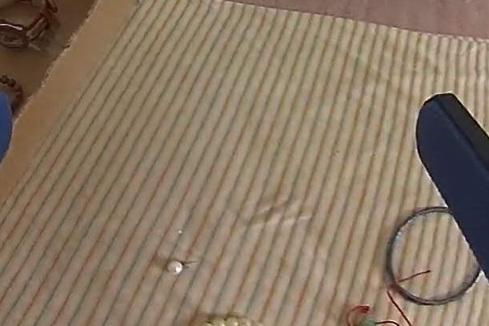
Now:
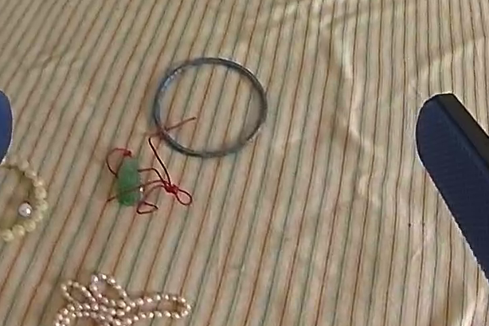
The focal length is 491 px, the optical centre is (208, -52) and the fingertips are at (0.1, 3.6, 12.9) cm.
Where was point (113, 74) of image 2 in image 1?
[343, 227]
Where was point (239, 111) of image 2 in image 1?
[463, 258]
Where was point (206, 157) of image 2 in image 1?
[435, 304]
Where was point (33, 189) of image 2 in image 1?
out of view
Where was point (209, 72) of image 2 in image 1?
[436, 221]
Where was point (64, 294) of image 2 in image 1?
out of view
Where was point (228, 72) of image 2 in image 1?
[451, 220]
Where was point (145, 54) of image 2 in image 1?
[373, 204]
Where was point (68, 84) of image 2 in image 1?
[295, 238]
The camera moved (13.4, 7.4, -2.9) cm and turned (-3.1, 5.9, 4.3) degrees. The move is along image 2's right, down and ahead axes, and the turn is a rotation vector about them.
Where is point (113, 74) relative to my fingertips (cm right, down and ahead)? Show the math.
Same point in image 1: (343, 227)
Lens distortion: too large to triangulate
Depth by eye ≈ 31.5 cm
Right of the camera ≈ -6.3 cm
Down from the camera ≈ 8.4 cm
Offset = (right, down, depth) - fingertips = (-6.3, 8.4, 31.5) - (0.1, 3.6, 12.9) = (-6.4, 4.8, 18.6) cm
Between the fingers? no
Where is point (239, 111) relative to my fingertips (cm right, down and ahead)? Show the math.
Same point in image 1: (463, 258)
Lens distortion: too large to triangulate
Depth by eye ≈ 29.4 cm
Right of the camera ≈ 1.9 cm
Down from the camera ≈ 10.2 cm
Offset = (right, down, depth) - fingertips = (1.9, 10.2, 29.4) - (0.1, 3.6, 12.9) = (1.8, 6.6, 16.5) cm
Between the fingers? no
